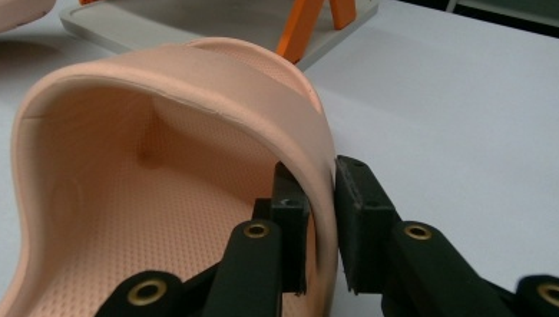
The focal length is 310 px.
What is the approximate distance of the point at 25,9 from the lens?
9.13 inches

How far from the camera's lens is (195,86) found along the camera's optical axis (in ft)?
0.239

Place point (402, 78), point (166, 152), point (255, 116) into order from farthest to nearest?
point (402, 78), point (166, 152), point (255, 116)

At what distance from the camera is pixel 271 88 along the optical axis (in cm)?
9.4

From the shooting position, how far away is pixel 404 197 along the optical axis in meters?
0.172

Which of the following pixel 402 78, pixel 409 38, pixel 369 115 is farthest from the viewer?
pixel 409 38

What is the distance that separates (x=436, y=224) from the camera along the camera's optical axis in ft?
0.523

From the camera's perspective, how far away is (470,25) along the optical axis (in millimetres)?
352

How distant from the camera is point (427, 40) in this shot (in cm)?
31.7

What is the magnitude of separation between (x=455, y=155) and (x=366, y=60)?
12.6 cm

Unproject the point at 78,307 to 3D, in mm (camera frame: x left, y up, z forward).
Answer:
(63, -47, 99)

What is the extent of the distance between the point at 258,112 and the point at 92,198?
0.079 meters

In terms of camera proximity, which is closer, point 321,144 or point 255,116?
point 255,116

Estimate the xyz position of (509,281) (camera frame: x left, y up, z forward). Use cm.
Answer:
(-10.4, -5.6, 13.7)

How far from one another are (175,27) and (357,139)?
0.207 meters

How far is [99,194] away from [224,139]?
0.220 ft

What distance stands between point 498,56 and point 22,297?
383mm

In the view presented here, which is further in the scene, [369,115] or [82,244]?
[369,115]

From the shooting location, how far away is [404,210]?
0.165 metres

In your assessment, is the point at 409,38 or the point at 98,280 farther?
the point at 409,38

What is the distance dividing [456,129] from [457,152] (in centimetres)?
2.5

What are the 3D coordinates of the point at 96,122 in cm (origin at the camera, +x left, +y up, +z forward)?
(5.9, 1.2, 10.2)

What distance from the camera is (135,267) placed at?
115mm
